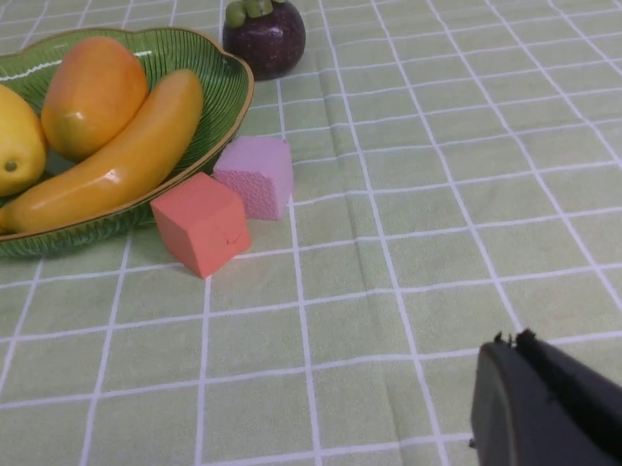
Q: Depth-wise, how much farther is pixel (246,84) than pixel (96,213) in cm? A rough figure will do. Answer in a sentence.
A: The range offset of pixel (246,84) beyond pixel (96,213) is 6 cm.
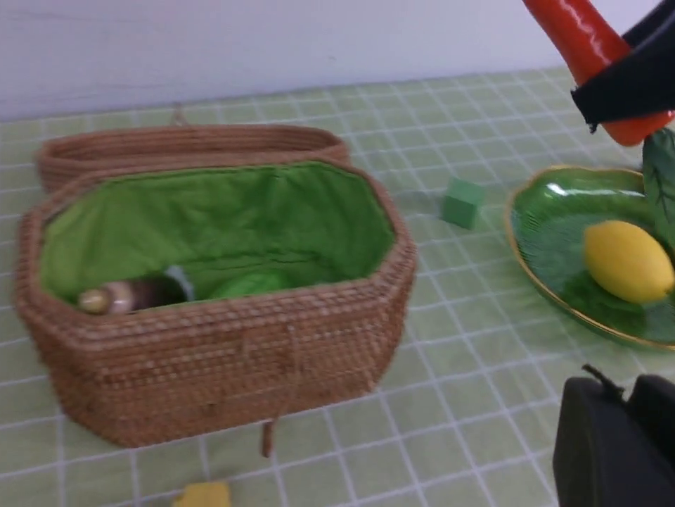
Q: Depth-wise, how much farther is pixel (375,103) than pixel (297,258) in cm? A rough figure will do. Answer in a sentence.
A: The range offset of pixel (375,103) beyond pixel (297,258) is 25 cm.
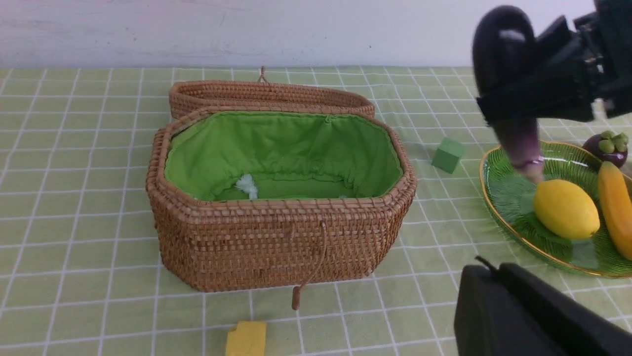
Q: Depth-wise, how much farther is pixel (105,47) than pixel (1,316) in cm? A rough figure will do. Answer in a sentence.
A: The range offset of pixel (105,47) beyond pixel (1,316) is 31 cm.
